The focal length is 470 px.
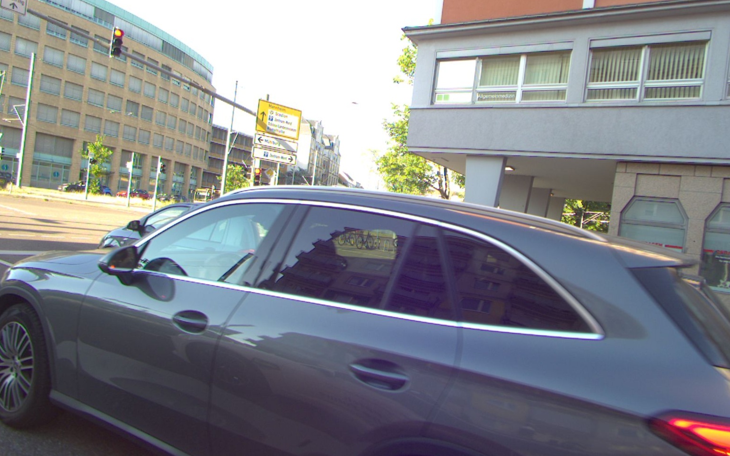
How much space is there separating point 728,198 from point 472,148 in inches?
279

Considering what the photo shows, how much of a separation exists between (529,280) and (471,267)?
9.4 inches

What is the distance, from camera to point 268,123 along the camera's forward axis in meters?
20.4

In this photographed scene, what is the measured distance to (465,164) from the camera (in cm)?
1754

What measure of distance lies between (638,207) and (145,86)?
7510 centimetres

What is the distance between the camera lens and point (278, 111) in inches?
814

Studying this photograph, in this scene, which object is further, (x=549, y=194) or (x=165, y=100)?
(x=165, y=100)

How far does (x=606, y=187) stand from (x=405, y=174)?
12403 mm

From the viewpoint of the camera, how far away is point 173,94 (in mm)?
78062

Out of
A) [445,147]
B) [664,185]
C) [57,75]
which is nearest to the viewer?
[664,185]

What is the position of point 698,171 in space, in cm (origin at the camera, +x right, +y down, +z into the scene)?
(893, -145, 1215)

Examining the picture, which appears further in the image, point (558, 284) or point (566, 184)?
point (566, 184)

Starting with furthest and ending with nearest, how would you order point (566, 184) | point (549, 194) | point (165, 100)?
point (165, 100)
point (549, 194)
point (566, 184)

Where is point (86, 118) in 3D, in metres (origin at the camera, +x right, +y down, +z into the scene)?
(-37.82, -14.33, 65.18)

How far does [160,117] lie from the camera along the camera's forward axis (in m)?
75.9

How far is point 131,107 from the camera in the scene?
232 feet

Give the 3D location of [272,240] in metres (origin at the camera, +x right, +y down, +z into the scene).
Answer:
(-0.42, 0.05, 2.12)

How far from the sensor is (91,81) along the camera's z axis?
213 ft

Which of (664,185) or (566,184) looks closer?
(664,185)

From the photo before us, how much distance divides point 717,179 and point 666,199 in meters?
1.25

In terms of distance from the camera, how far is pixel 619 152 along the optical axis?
42.3 ft

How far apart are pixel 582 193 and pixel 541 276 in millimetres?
22382

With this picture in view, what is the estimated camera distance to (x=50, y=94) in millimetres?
61306
